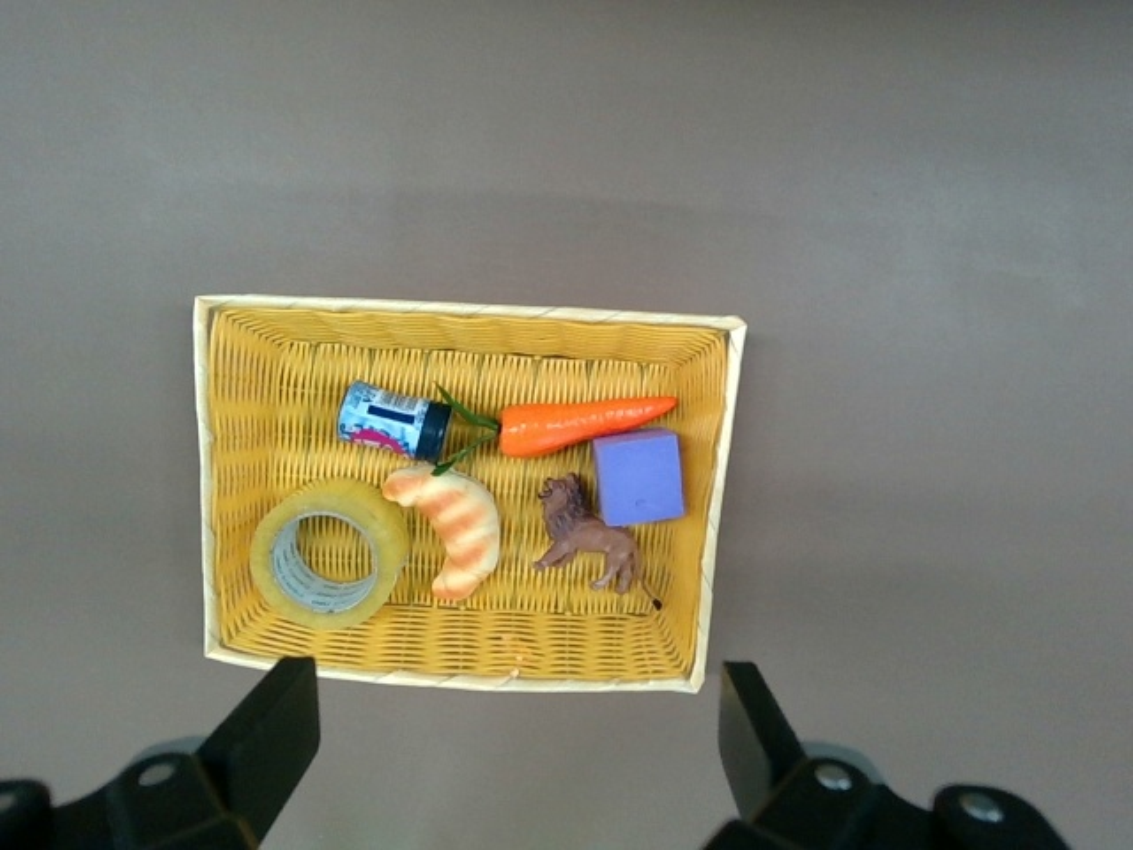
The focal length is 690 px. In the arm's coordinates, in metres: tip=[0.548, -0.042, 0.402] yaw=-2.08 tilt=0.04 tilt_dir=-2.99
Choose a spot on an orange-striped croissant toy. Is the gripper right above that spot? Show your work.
Orange-striped croissant toy: pixel (457, 525)
Spot straight below the gripper: (540, 436)
Offset right in the image ≈ -0.065 m
Offset up in the image ≈ -0.070 m
Image right, in the arm's axes = (cos(yaw), sin(yaw)) = (cos(-2.08), sin(-2.08)) = (-0.487, -0.873)
Image up, in the arm's axes = (-sin(yaw), cos(yaw)) = (0.873, -0.487)
Move = offset right · image right + offset up · image up = -0.065 · (-0.487, -0.873) + (-0.070) · (0.873, -0.487) = (-0.029, 0.091) m
Target = tip + move = (0.548, -0.042) + (-0.029, 0.091) = (0.519, 0.049) m
Length of the move = √((-0.029)² + 0.091²) = 0.096 m
Lined up (within 0.02 m)? 0.096 ≥ 0.02, so no
